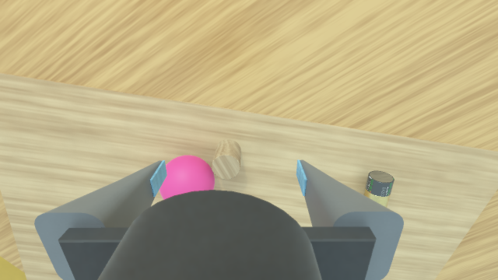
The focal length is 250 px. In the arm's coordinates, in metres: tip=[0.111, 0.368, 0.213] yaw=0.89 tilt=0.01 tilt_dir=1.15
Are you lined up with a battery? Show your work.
Battery: at (379, 187)
Where the gripper would land: (238, 101)
Offset right in the image ≈ 0.151 m
Offset up in the image ≈ -0.088 m
Image right, in the arm's axes = (cos(yaw), sin(yaw)) = (cos(0.89), sin(0.89)) = (0.629, 0.777)
Image up, in the arm's axes = (-sin(yaw), cos(yaw)) = (-0.777, 0.629)
Move = offset right · image right + offset up · image up = 0.151 · (0.629, 0.777) + (-0.088) · (-0.777, 0.629) = (0.163, 0.062) m
Goal = tip + move = (0.111, 0.368) + (0.163, 0.062) = (0.274, 0.430) m
Distance to move = √(0.163² + 0.062²) = 0.174 m
Lined up (within 0.02 m)? 0.174 ≥ 0.02, so no
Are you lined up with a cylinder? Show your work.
Cylinder: at (226, 159)
Where the gripper would land: (238, 101)
Offset right in the image ≈ -0.011 m
Offset up in the image ≈ -0.046 m
Image right, in the arm's axes = (cos(yaw), sin(yaw)) = (cos(0.89), sin(0.89)) = (0.629, 0.777)
Image up, in the arm's axes = (-sin(yaw), cos(yaw)) = (-0.777, 0.629)
Move = offset right · image right + offset up · image up = -0.011 · (0.629, 0.777) + (-0.046) · (-0.777, 0.629) = (0.029, -0.037) m
Goal = tip + move = (0.111, 0.368) + (0.029, -0.037) = (0.140, 0.331) m
Distance to move = √(0.029² + (-0.037)²) = 0.047 m
Lined up (within 0.02 m)? 0.047 ≥ 0.02, so no
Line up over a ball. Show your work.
Ball: at (187, 176)
Where the gripper would land: (238, 101)
Offset right in the image ≈ -0.048 m
Offset up in the image ≈ -0.058 m
Image right, in the arm's axes = (cos(yaw), sin(yaw)) = (cos(0.89), sin(0.89)) = (0.629, 0.777)
Image up, in the arm's axes = (-sin(yaw), cos(yaw)) = (-0.777, 0.629)
Move = offset right · image right + offset up · image up = -0.048 · (0.629, 0.777) + (-0.058) · (-0.777, 0.629) = (0.015, -0.074) m
Goal = tip + move = (0.111, 0.368) + (0.015, -0.074) = (0.126, 0.294) m
Distance to move = √(0.015² + (-0.074)²) = 0.076 m
Lined up already (within 0.02 m)? 0.076 ≥ 0.02, so no
